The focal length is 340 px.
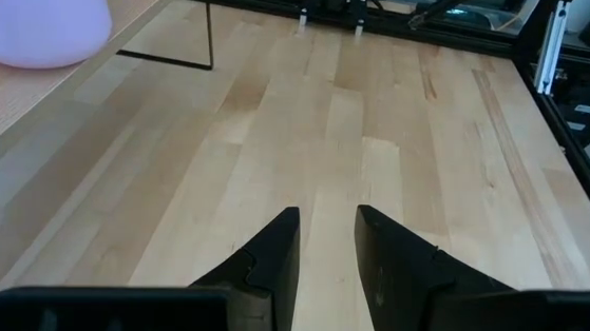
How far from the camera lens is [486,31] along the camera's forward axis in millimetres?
663

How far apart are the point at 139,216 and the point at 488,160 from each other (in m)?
0.418

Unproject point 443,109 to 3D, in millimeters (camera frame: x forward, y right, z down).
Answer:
(507, 222, -84)

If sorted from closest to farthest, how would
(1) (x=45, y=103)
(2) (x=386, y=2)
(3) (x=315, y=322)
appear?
(1) (x=45, y=103), (3) (x=315, y=322), (2) (x=386, y=2)

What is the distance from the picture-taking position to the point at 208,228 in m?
0.326

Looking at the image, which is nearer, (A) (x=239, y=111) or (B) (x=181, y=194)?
(B) (x=181, y=194)

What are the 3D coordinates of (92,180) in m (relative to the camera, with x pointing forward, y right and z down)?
(0.347, -0.207, 0.016)

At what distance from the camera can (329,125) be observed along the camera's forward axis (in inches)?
17.68

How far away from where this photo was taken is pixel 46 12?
196mm

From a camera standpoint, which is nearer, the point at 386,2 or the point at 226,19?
the point at 226,19

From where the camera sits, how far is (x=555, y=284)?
0.326 m

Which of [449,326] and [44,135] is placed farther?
[44,135]

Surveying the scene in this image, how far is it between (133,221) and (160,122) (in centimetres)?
14.3

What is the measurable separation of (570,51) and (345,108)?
51.4 cm

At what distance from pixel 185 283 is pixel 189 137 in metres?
0.180

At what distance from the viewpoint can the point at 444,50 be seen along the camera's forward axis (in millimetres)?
646

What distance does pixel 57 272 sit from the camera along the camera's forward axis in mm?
280

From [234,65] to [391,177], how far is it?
11.48 inches

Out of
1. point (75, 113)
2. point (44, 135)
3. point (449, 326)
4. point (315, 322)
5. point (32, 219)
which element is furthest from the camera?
point (75, 113)

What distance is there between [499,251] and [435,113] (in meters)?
0.224

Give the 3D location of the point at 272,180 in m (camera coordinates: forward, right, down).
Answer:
(0.375, -0.024, 0.017)

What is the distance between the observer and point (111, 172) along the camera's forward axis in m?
0.357

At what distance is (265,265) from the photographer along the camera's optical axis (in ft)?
0.222
